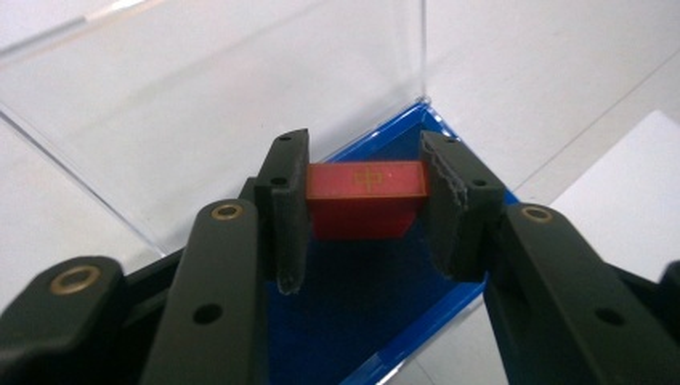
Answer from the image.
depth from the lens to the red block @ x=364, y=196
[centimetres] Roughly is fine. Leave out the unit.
10
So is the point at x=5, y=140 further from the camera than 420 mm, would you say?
no
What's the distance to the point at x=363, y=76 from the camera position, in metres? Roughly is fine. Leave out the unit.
0.19
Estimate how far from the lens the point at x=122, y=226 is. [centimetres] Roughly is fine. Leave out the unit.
16
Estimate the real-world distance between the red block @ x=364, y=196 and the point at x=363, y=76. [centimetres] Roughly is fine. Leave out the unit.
11
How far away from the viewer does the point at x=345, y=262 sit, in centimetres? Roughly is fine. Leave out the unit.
14
